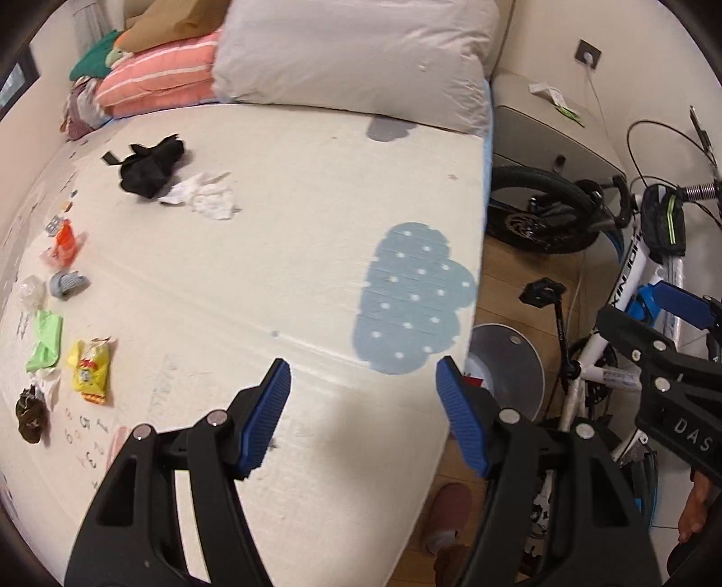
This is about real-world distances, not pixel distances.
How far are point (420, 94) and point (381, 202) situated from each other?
0.648 ft

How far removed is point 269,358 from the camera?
0.232 m

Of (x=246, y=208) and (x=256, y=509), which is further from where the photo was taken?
(x=246, y=208)

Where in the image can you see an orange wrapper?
(67, 244)

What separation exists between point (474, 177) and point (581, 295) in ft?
2.458

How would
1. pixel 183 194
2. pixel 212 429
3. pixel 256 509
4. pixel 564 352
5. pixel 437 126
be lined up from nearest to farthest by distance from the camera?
pixel 212 429 → pixel 256 509 → pixel 183 194 → pixel 437 126 → pixel 564 352

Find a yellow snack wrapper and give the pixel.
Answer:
[90,370]

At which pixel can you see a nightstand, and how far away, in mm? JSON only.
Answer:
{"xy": [542, 127], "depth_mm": 484}

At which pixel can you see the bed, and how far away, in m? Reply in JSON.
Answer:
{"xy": [280, 253], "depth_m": 0.276}

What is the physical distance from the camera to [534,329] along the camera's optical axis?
756 millimetres

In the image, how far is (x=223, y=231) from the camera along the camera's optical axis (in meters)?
0.288

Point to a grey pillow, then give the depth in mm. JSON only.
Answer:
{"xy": [352, 59], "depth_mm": 291}

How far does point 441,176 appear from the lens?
32.6cm

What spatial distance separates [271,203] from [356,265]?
0.439 ft

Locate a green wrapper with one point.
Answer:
[45,341]

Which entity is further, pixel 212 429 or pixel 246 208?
pixel 246 208

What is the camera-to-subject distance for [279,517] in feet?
0.566

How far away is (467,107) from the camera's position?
33.1cm

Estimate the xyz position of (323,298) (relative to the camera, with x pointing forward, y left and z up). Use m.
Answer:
(0.256, 0.036, -0.005)

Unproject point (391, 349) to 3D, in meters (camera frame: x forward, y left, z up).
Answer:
(0.236, -0.025, -0.049)

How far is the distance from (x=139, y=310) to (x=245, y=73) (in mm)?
415

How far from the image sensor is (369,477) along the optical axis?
19.1 cm

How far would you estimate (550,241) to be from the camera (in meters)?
0.643
